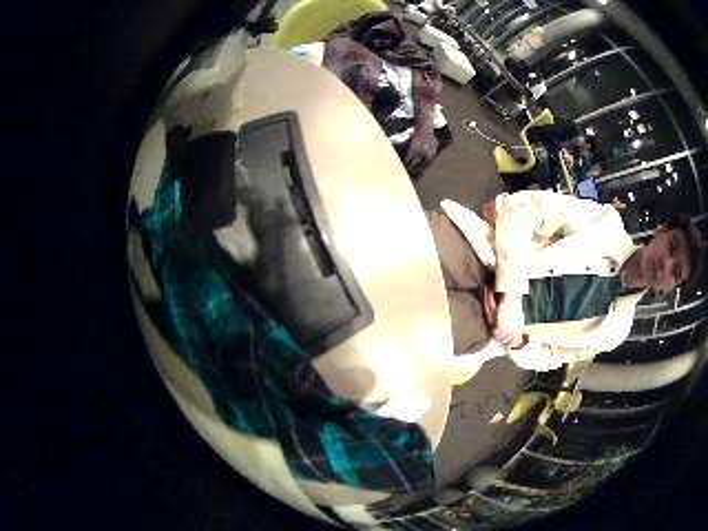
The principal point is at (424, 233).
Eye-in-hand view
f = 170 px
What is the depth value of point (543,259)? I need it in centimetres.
39.0 cm.
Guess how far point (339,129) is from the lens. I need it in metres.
Around 0.152 m.
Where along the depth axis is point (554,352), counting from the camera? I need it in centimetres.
It's roughly 38.4 cm from the lens.
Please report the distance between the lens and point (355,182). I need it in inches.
6.0 in from the camera.
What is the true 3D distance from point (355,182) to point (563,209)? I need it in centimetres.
49.9 cm or so.
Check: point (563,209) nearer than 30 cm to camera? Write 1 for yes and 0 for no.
0
